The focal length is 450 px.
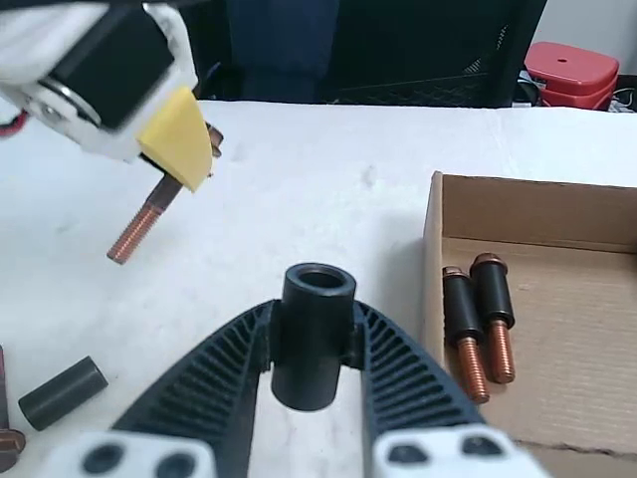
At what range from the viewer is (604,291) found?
0.915 ft

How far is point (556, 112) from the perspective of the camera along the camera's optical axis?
463 millimetres

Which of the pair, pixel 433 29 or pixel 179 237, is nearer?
pixel 179 237

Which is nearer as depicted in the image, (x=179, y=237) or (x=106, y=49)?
(x=106, y=49)

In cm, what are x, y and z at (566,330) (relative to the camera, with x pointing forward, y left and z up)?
(25.8, -13.7, -5.2)

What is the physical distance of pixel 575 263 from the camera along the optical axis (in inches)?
11.67

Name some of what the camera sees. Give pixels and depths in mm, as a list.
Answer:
- bolt (150,224): 200 mm
- black sleeve (311,330): 123 mm

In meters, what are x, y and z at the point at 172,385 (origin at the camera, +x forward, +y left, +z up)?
(0.095, 0.033, -0.031)

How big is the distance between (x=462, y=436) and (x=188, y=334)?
20.6 centimetres

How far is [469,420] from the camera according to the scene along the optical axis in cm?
8.5

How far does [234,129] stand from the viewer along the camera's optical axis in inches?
17.64

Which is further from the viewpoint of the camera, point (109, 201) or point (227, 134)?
point (227, 134)

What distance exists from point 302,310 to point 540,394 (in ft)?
0.558

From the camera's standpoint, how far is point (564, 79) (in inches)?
63.11

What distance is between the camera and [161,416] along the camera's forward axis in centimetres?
8.6

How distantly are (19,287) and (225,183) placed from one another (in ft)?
0.528

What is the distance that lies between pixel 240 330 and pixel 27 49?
0.091 metres

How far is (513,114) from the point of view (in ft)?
1.507
